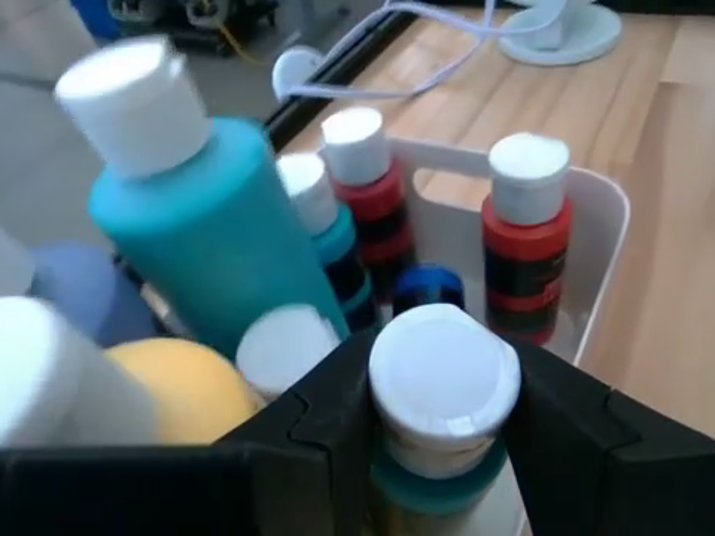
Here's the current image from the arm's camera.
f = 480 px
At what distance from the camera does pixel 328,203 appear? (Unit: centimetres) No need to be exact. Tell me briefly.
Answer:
Measured from the camera, pixel 328,203 is 19 cm away.
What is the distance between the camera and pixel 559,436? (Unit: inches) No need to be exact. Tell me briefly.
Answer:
The z-distance from the camera to pixel 559,436 is 3 in.
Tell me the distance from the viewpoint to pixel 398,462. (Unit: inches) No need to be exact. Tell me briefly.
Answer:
Pixel 398,462 lies at roughly 4 in from the camera.
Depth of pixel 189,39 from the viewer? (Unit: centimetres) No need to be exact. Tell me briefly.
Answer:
Pixel 189,39 sits 273 cm from the camera.
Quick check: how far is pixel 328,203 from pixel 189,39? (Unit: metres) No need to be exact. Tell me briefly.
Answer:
distance from pixel 328,203 to pixel 189,39 is roughly 2.98 m
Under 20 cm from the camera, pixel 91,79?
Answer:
yes
